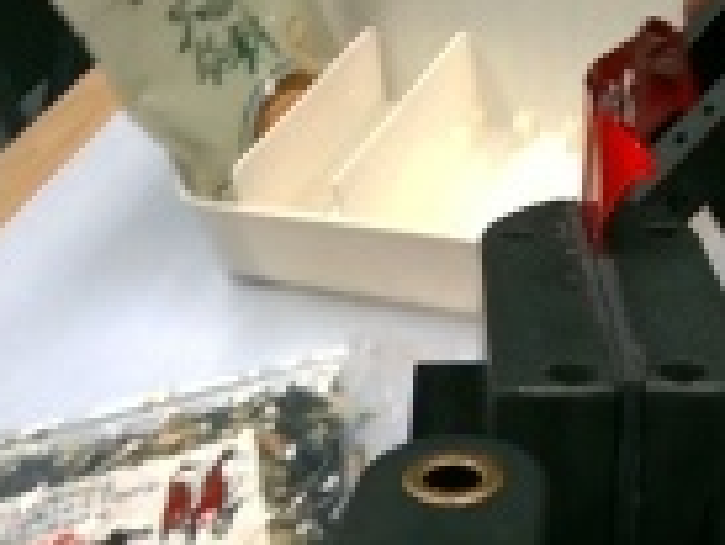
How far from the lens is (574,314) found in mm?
97

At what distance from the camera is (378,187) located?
49.4cm

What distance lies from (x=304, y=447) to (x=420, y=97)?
17.4cm

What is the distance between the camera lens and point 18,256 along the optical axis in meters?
0.590

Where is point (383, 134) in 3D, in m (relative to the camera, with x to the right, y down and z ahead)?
(0.011, -0.058, 0.493)

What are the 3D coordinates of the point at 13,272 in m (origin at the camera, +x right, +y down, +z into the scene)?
(-0.165, 0.001, 0.580)

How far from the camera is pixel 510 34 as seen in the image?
0.533 meters

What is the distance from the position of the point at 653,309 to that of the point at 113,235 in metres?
0.511

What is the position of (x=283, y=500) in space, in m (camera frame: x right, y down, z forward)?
(-0.027, 0.080, 0.407)

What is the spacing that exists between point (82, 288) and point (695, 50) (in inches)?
13.78

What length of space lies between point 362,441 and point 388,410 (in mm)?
20

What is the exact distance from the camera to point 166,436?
1.465 feet

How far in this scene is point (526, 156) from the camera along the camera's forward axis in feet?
1.823

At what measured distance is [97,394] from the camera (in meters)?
0.496

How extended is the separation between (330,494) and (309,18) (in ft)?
0.815

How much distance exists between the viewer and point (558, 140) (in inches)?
21.85

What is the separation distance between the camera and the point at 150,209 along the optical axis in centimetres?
60.1

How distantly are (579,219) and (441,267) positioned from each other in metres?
0.334
